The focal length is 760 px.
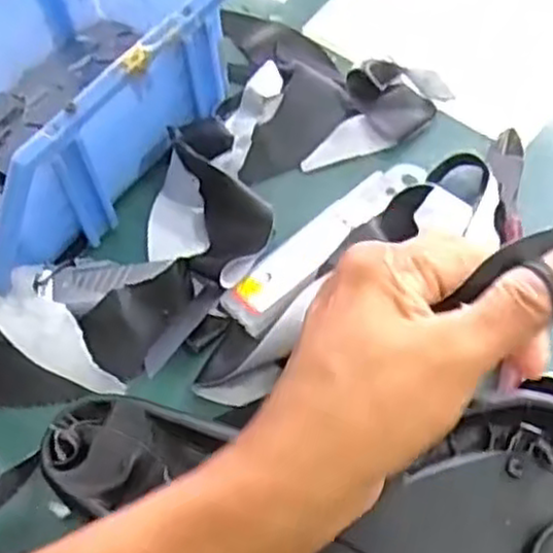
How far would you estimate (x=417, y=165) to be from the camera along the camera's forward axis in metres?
0.406

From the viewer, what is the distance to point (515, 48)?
455mm

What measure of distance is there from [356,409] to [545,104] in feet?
0.920

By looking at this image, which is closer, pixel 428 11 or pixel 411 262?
pixel 411 262

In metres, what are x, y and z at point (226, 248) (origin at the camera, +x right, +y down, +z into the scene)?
(-0.025, -0.013, 0.380)

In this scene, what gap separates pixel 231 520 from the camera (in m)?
0.207

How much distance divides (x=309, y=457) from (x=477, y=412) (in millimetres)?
89

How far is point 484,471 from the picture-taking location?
26.9 centimetres

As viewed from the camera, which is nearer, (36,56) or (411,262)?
(411,262)

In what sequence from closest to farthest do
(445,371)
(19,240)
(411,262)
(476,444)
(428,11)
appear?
(445,371), (411,262), (476,444), (19,240), (428,11)

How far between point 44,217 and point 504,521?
9.31 inches

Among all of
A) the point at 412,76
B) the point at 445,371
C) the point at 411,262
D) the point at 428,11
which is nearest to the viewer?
the point at 445,371

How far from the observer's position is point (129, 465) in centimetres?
28.8

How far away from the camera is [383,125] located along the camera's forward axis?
16.37 inches

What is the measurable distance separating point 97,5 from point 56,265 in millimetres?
182

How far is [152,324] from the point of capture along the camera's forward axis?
361mm

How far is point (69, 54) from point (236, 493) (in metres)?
0.326

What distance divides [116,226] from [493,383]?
8.31 inches

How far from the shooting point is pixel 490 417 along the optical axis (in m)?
0.270

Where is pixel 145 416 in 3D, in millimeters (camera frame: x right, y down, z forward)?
(-52, 55, 298)

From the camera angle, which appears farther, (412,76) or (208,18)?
(412,76)

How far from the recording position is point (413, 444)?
0.707 feet

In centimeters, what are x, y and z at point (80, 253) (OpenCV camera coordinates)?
(-9.8, -1.1, 38.4)
